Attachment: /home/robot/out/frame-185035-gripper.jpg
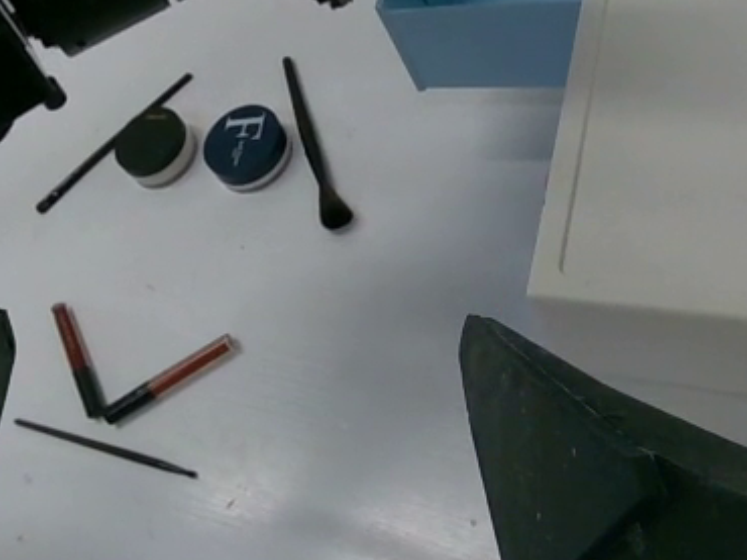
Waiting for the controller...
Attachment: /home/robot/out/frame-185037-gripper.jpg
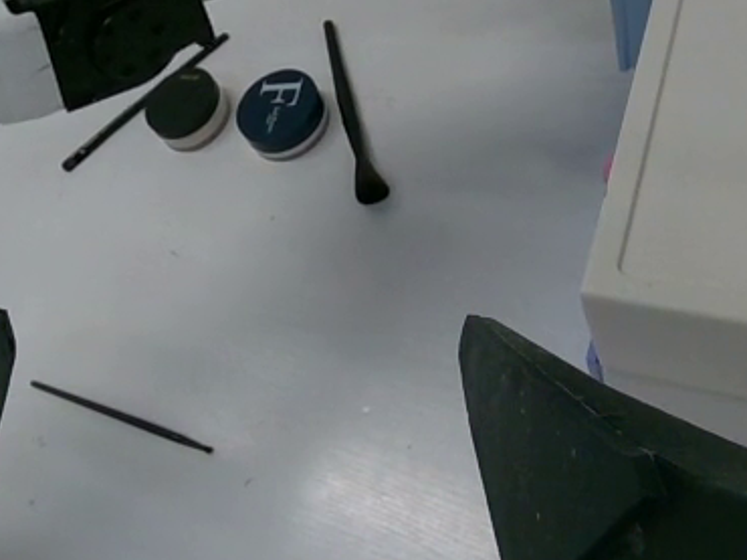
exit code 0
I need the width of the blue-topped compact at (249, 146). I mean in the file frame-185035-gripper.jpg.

Probably around 2.4in.

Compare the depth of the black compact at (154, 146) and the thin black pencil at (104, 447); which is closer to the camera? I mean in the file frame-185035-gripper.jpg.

Closer: the thin black pencil

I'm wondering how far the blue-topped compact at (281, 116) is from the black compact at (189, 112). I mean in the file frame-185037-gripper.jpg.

Around 3.4in, point to point.

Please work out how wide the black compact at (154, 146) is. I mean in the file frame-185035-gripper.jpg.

Something like 2.4in.

